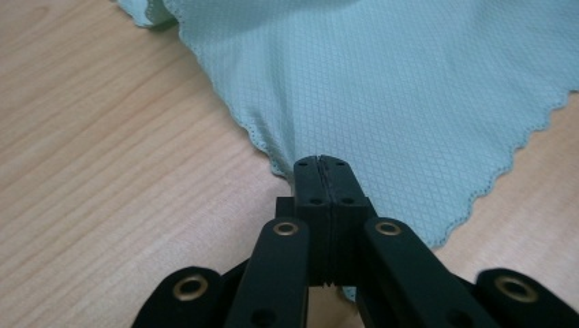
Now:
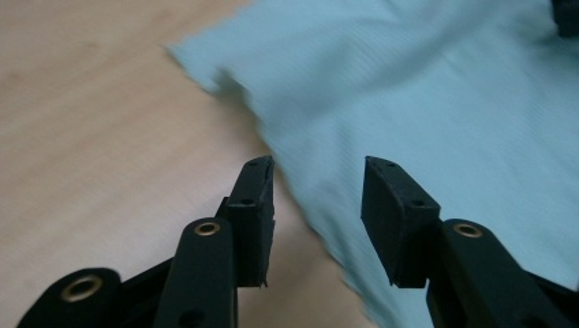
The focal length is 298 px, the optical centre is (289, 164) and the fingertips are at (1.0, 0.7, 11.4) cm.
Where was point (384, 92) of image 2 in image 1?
[324, 4]
